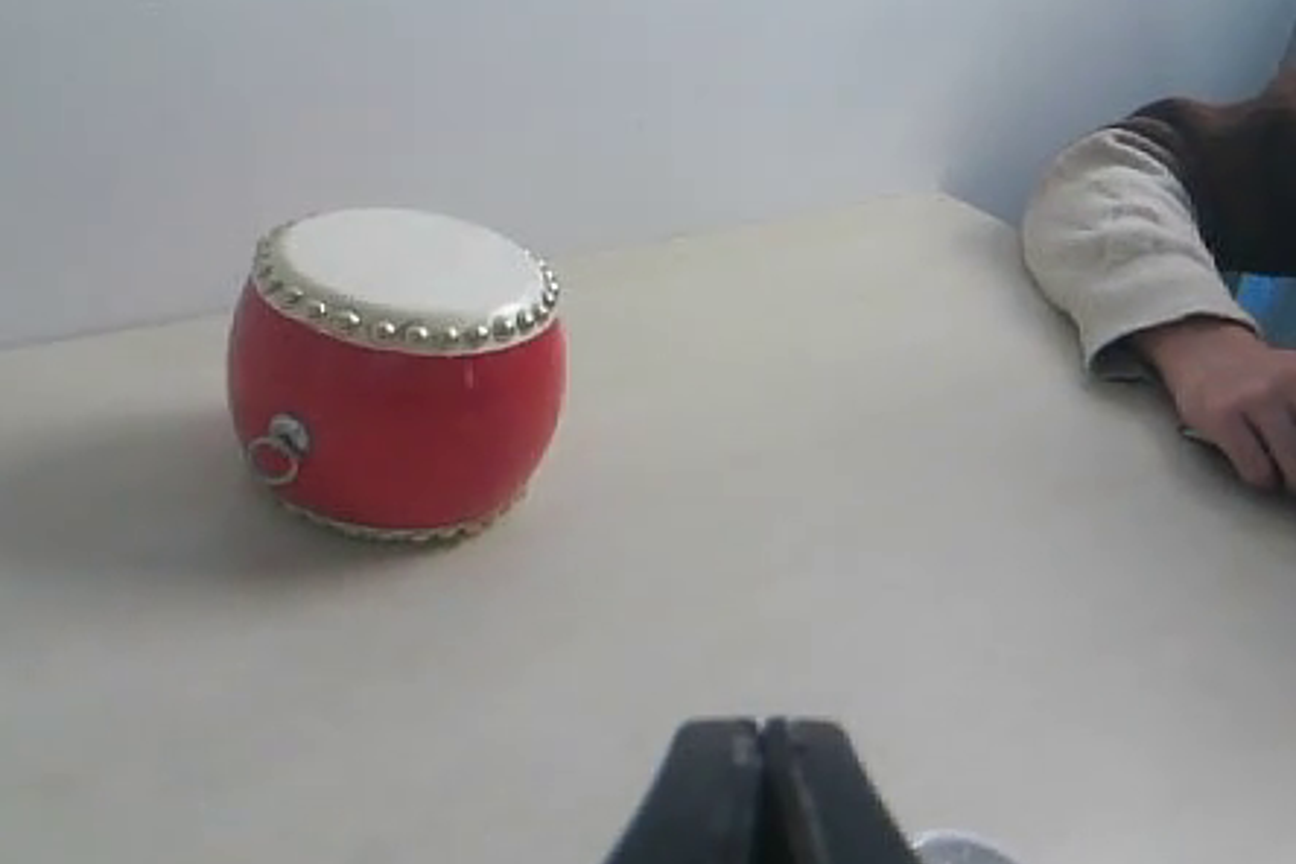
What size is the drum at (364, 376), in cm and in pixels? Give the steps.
Physical size ≈ 13.0 cm
Endpoints: (229, 376), (564, 376)
Apparent size = 564 − 229 = 335 px
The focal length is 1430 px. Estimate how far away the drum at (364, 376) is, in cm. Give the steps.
Depth = focal length × physical size / apparent size = 1430 × 13.0 / 335 = 55.5 cm
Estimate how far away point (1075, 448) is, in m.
0.793
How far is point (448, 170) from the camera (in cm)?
77.5
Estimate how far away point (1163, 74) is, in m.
1.277
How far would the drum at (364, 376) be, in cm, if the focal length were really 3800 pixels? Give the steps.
Depth = focal length × physical size / apparent size = 3800 × 13.0 / 335 = 147.5 cm
